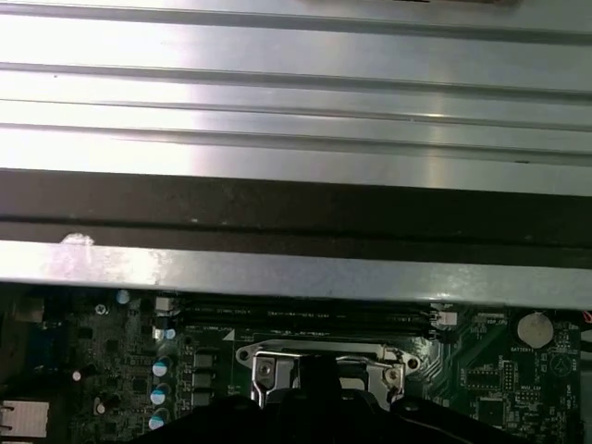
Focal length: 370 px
Q1. how far away is the surface at (228, 175) from the camera in this shot
A1. 23.7 centimetres

Q2. Based on this photo, what's the distance between the surface at (228, 175) and the surface at (385, 55)?
A2. 12.7 centimetres

Q3. Is distance camera to the surface at (208, 322) smaller than 11 centimetres?
A3. nope

Q4. distance from camera to the surface at (40, 104)?
A4. 23.4 centimetres

